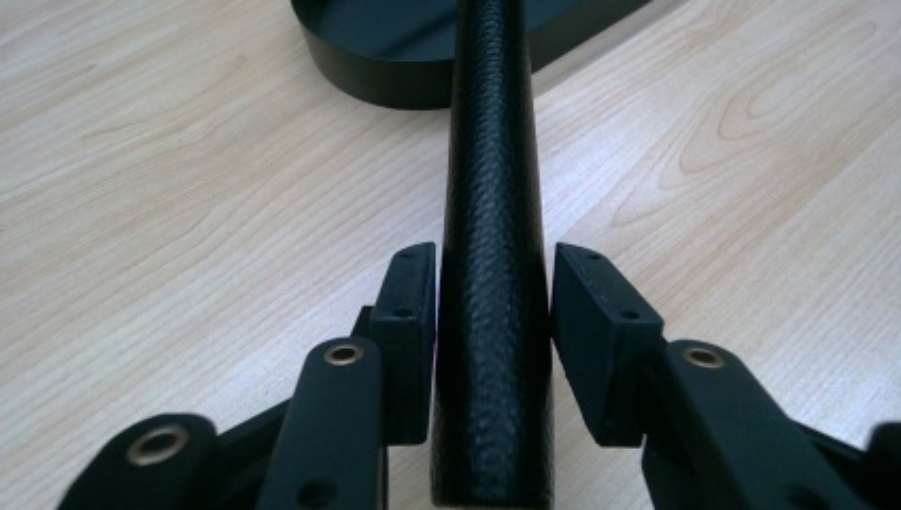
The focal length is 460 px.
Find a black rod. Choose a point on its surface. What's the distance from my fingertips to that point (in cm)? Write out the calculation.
Where the fingertips would meet: pixel (490, 286), depth ≈ 11.4 cm
Black rod: pixel (491, 449), depth ≈ 8.1 cm
Ahead = object depth - fingertip depth = 8.1 - 11.4 = -3.3 cm
Right of the fingertips ≈ -0.2 cm
Down from the fingertips ≈ 2.7 cm
Distance = √(ahead² + right² + down²) = √((-3.3)² + (-0.2)² + 2.7²) = 4.3 cm
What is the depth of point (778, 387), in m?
0.17
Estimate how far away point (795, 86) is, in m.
0.23
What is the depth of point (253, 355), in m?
0.18
